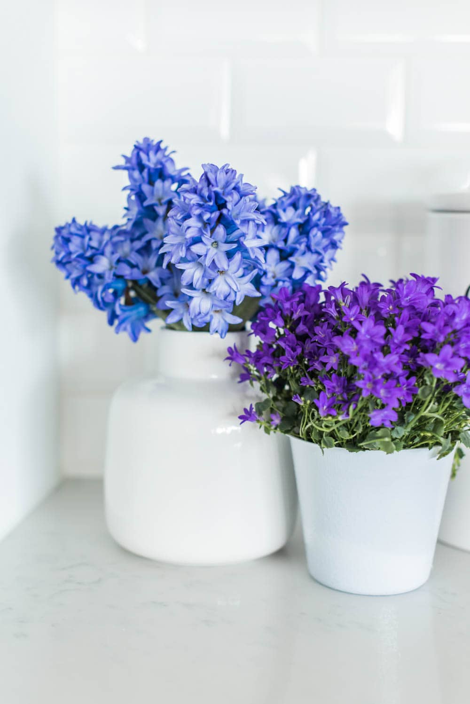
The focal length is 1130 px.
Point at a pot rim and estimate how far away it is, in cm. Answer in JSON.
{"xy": [364, 452], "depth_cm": 86.7}
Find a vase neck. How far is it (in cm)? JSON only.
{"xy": [198, 354], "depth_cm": 95.4}
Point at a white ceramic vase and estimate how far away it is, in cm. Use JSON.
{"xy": [195, 462], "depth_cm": 93.0}
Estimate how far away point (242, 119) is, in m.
1.121
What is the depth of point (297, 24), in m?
1.105
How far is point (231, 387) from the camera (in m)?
0.957
